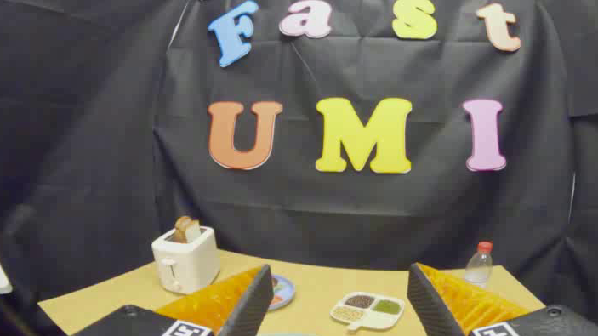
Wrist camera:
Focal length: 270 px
### The plastic bottle at (478, 264) and the white toaster at (185, 259): distance?
A) 66 centimeters
B) 40 centimeters
A

### What distance separates the small blue dish at (281, 292) from the camera?
A) 67 centimeters
B) 136 centimeters
C) 96 centimeters
A

### Estimate the distance that separates the small blue dish at (281, 292) and the point at (308, 316).
A) 24 centimeters
B) 46 centimeters
C) 12 centimeters
D) 6 centimeters
C

### Which is nearer to the camera, would you say: the white toaster at (185, 259) or the plastic bottle at (478, 264)?
A) the plastic bottle
B) the white toaster
A

### Would the point at (190, 30) be farther from the viewpoint than the point at (308, 316)?
A) Yes
B) No
A

### Tell me the distance between the camera and the point at (351, 80).
A) 51 centimeters
B) 100 centimeters
B

### Q: distance between the point at (190, 30) and the point at (520, 14)?
A) 160 centimeters
B) 301 centimeters
C) 1074 centimeters
D) 569 centimeters
A

